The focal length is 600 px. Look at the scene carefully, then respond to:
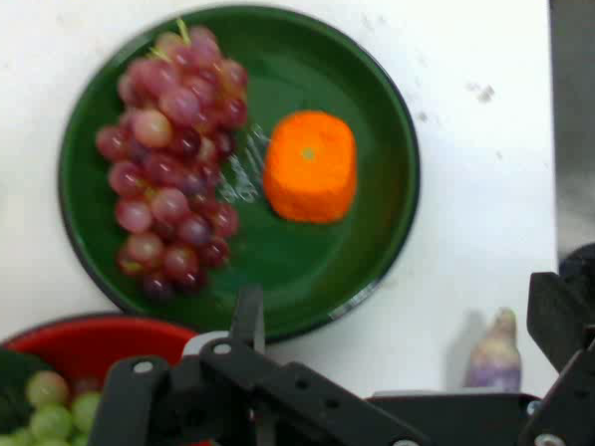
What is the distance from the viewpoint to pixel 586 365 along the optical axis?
116 mm

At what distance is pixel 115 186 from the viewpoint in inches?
13.52

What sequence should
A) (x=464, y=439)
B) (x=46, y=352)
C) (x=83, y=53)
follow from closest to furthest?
(x=464, y=439) → (x=46, y=352) → (x=83, y=53)

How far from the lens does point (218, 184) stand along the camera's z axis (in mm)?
394

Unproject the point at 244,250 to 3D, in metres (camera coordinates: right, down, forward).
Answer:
(-0.034, 0.018, 0.390)

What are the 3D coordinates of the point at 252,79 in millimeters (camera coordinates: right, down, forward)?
(-30, -98, 409)

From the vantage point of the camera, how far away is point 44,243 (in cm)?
40.2

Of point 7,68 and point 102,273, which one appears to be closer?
point 102,273

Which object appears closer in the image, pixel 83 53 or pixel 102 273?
pixel 102 273

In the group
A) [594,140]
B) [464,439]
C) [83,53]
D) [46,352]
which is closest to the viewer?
[464,439]

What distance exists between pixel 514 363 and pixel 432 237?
0.324ft

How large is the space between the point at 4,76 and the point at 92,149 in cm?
10.8

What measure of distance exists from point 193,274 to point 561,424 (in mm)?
280

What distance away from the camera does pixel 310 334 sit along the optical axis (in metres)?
0.385

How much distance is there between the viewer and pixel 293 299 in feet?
1.245

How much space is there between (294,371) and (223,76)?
0.278 m

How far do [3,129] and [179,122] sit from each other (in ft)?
0.528

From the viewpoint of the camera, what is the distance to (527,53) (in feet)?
1.397

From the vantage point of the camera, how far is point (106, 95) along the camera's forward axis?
38.3 cm

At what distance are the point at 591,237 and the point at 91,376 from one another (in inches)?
37.08

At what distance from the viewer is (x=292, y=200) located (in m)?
0.360

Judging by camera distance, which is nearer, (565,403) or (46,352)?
(565,403)

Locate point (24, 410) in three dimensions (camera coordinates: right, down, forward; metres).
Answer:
(-0.152, 0.105, 0.337)
